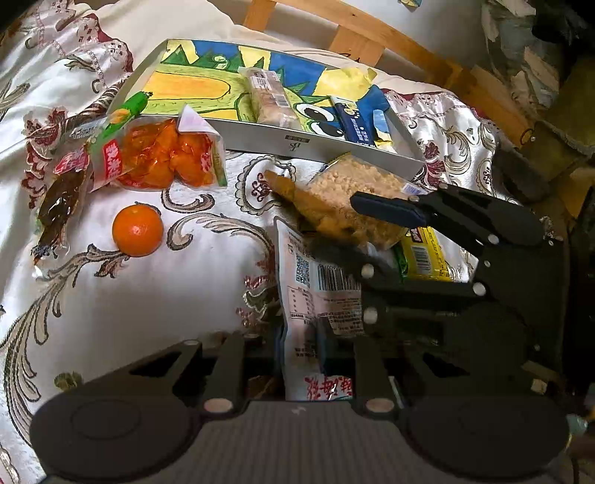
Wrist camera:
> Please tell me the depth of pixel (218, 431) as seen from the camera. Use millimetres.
Approximately 49 millimeters
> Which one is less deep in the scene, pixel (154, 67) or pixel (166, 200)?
Pixel (166, 200)
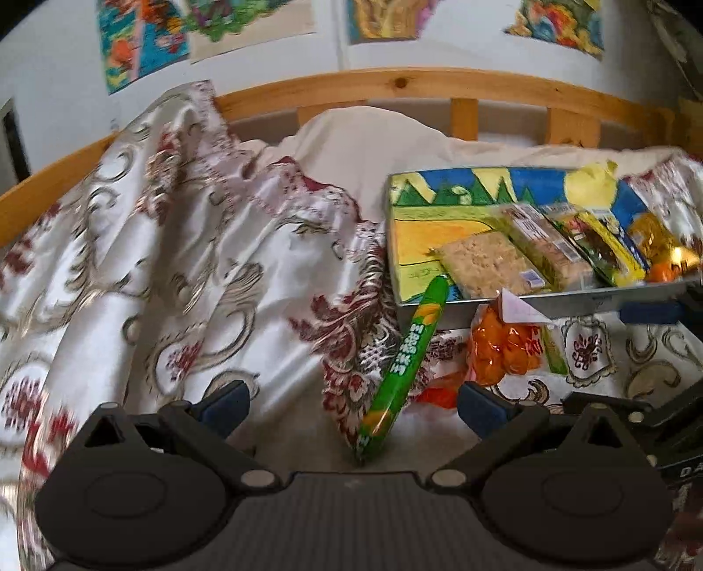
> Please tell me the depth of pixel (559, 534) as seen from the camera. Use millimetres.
Approximately 37 millimeters
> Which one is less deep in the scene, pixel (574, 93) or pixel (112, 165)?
Pixel (112, 165)
